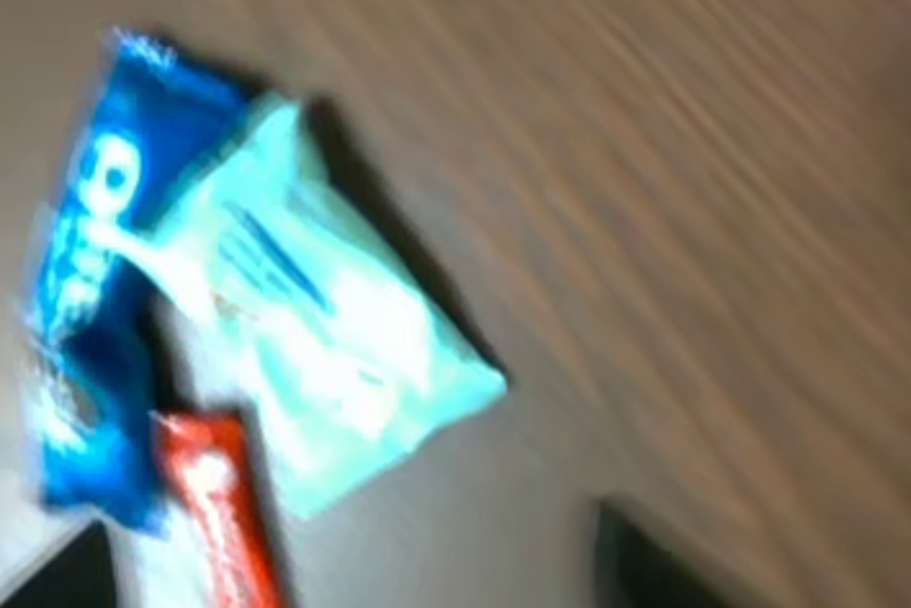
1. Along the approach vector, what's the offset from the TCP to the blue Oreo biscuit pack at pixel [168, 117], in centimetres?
22.9
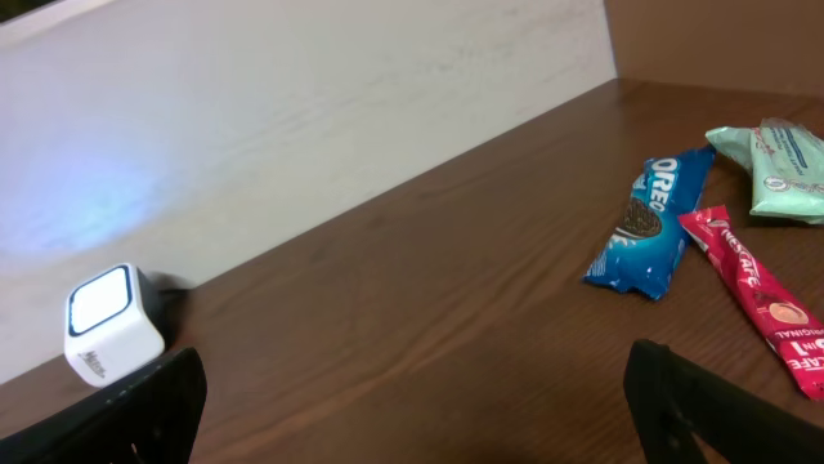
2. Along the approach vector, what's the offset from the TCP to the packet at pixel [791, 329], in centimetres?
12.5
